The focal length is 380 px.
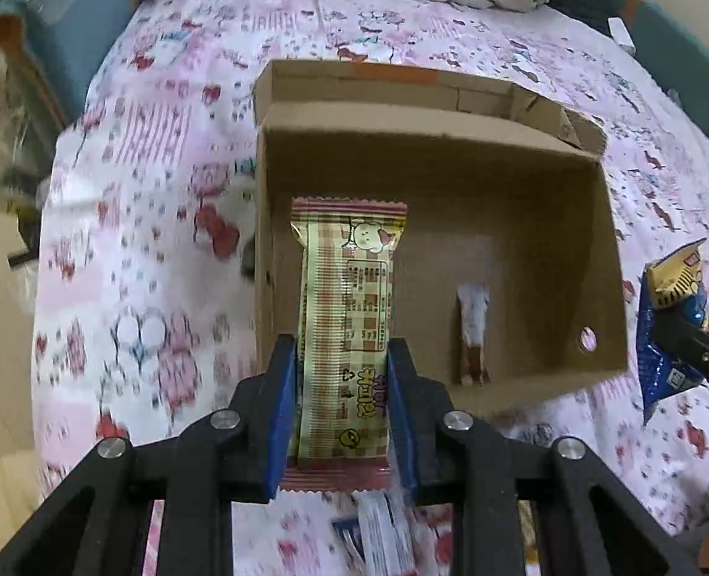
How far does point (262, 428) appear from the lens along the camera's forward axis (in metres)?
0.080

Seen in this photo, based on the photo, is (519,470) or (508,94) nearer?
(519,470)

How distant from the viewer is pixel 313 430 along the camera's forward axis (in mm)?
113

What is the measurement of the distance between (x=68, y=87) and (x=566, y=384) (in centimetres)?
59.9

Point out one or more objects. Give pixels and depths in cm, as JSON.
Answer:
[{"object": "long beige plaid snack bar", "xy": [344, 325], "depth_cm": 11.1}, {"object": "matt brown cardboard box", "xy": [601, 251], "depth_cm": 27.2}]

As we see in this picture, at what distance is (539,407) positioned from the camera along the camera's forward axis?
316mm

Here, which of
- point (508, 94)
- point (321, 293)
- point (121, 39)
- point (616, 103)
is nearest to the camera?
point (321, 293)

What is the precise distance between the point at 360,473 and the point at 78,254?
1.160 feet

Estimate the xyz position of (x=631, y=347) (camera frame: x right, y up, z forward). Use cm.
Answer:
(31.4, -7.5, 34.5)

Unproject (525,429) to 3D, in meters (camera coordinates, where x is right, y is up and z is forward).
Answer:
(0.154, -0.131, 0.303)

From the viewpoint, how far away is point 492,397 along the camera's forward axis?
252mm

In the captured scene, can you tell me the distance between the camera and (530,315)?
33.3cm

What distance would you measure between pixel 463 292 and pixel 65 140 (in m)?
0.476

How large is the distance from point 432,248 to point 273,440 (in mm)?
273

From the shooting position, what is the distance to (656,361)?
158 mm

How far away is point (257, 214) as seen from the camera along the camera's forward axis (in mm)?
208

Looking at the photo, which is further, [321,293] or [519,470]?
[321,293]

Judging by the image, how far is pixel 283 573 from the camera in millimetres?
223
